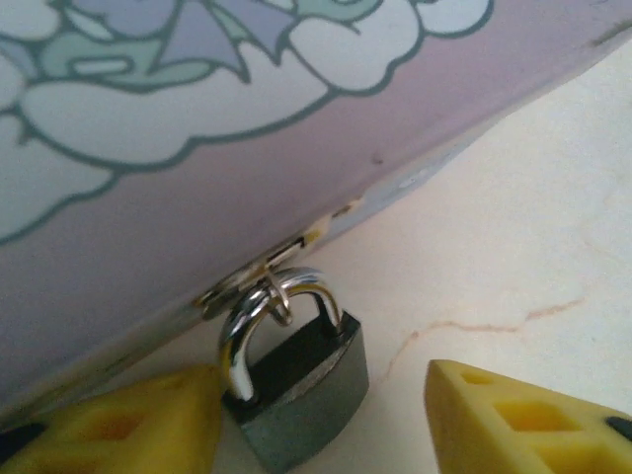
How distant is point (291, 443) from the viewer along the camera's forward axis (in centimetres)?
9.0

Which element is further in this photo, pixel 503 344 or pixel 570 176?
pixel 570 176

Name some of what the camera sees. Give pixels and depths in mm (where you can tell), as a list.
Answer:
- padlock [301, 380]: 83 mm
- pale blue patterned tin [197, 148]

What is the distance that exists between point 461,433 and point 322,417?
3.5cm

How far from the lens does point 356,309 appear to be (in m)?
0.11

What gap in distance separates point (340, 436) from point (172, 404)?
0.167ft

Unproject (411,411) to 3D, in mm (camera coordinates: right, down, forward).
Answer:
(27, 49, 109)

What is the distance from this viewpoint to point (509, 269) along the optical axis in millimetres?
134

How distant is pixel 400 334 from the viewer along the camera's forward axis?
4.54 inches

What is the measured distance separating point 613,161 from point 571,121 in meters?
0.03

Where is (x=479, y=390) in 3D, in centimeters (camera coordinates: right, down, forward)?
(3.1, 2.9, 7.4)

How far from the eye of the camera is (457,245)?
0.429ft

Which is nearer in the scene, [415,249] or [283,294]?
[283,294]

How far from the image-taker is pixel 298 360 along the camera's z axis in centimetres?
8.7

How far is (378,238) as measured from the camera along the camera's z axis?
0.12 meters

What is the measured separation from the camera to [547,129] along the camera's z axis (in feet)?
0.53

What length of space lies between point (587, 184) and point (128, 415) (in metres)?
0.18

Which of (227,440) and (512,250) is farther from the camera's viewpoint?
(512,250)
